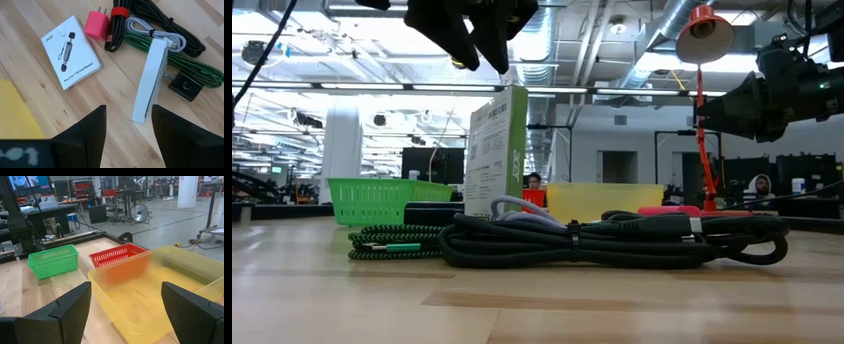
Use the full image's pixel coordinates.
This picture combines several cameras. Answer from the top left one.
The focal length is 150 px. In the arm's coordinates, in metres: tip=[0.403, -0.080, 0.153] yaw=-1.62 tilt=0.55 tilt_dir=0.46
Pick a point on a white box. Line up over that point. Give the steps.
White box: at (151, 79)
Going straight down, the gripper lands at: (139, 109)
Offset right in the picture: about 0.013 m
Offset up in the picture: about 0.030 m
Picture right, in the arm's axes = (cos(yaw), sin(yaw)) = (cos(-1.62), sin(-1.62)) = (-0.049, -0.999)
Picture up, in the arm's axes = (-sin(yaw), cos(yaw)) = (0.999, -0.049)
Move = offset right * picture right + offset up * picture up = 0.013 * (-0.049, -0.999) + 0.030 * (0.999, -0.049) = (0.029, -0.014) m
New position = tip + move = (0.403, -0.080) + (0.029, -0.014) = (0.432, -0.094) m
Length of the move = sqrt(0.029^2 + (-0.014)^2) = 0.032 m
Lined up already (within 0.02 m)? 0.032 >= 0.02, so no
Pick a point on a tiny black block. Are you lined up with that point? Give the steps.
Tiny black block: at (185, 87)
Going straight down, the gripper lands at: (139, 109)
Offset right in the picture: about 0.055 m
Offset up in the picture: about 0.029 m
Picture right, in the arm's axes = (cos(yaw), sin(yaw)) = (cos(-1.62), sin(-1.62)) = (-0.049, -0.999)
Picture up, in the arm's axes = (-sin(yaw), cos(yaw)) = (0.999, -0.049)
Move = offset right * picture right + offset up * picture up = 0.055 * (-0.049, -0.999) + 0.029 * (0.999, -0.049) = (0.026, -0.056) m
New position = tip + move = (0.403, -0.080) + (0.026, -0.056) = (0.429, -0.136) m
Length of the move = sqrt(0.026^2 + (-0.056)^2) = 0.062 m
Lined up (within 0.02 m)? 0.062 >= 0.02, so no
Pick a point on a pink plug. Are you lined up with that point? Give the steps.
Pink plug: at (96, 25)
Going straight down, the gripper lands at: (139, 109)
Offset right in the picture: about -0.081 m
Offset up in the picture: about 0.139 m
Picture right, in the arm's axes = (cos(yaw), sin(yaw)) = (cos(-1.62), sin(-1.62)) = (-0.049, -0.999)
Picture up, in the arm's axes = (-sin(yaw), cos(yaw)) = (0.999, -0.049)
Move = offset right * picture right + offset up * picture up = -0.081 * (-0.049, -0.999) + 0.139 * (0.999, -0.049) = (0.143, 0.074) m
New position = tip + move = (0.403, -0.080) + (0.143, 0.074) = (0.546, -0.006) m
Length of the move = sqrt(0.143^2 + 0.074^2) = 0.161 m
Lined up (within 0.02 m)? 0.161 >= 0.02, so no
